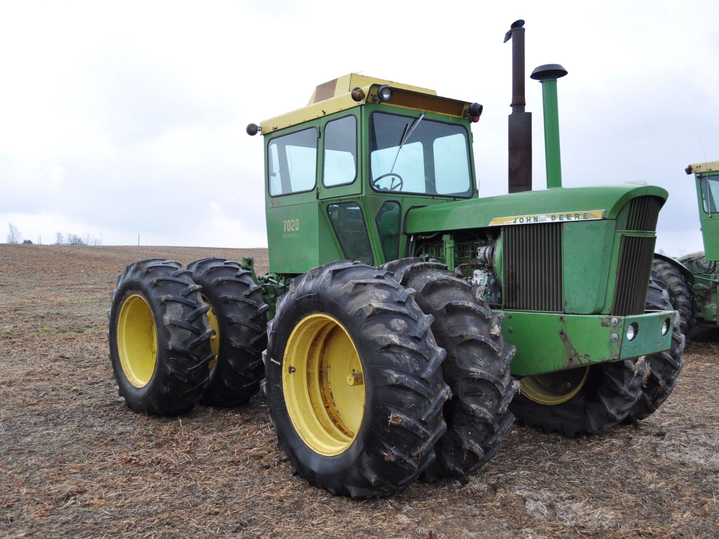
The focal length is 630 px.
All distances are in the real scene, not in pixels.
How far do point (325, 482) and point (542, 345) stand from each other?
5.52 ft

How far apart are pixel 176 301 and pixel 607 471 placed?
360 centimetres

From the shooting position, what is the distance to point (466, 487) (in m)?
3.90

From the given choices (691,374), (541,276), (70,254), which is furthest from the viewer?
(70,254)

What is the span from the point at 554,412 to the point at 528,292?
1.30 m

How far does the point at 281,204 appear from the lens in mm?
6045

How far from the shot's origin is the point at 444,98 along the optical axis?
212 inches

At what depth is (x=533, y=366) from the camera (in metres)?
4.24

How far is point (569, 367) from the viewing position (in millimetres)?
4083

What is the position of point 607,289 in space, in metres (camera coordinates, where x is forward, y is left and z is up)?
(4.09, -1.62, -0.13)

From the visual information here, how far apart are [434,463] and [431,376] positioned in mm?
712

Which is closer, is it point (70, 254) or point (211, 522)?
point (211, 522)

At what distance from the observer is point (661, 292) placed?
4969 mm

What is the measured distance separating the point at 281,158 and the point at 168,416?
2.59m

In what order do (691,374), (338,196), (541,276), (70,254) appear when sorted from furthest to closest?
(70,254) > (691,374) > (338,196) > (541,276)

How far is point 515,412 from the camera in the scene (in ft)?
17.6

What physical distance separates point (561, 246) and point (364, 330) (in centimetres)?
154

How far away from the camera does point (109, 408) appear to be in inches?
232

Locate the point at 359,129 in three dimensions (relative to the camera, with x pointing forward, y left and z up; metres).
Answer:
(5.02, 0.00, 1.12)

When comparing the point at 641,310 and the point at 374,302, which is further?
the point at 641,310

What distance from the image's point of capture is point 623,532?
11.0 ft

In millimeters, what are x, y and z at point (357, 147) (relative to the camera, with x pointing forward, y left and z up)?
(5035, 15, 980)
